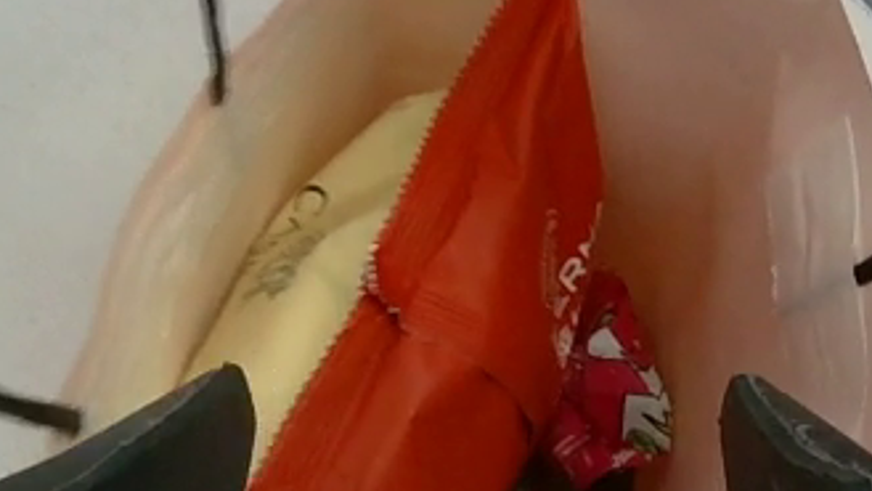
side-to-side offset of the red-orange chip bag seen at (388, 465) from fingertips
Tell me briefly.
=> Roughly 1 inch left.
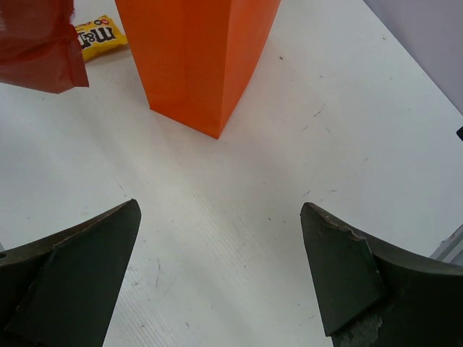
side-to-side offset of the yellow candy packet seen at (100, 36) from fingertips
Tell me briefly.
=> Roughly 7 inches left.
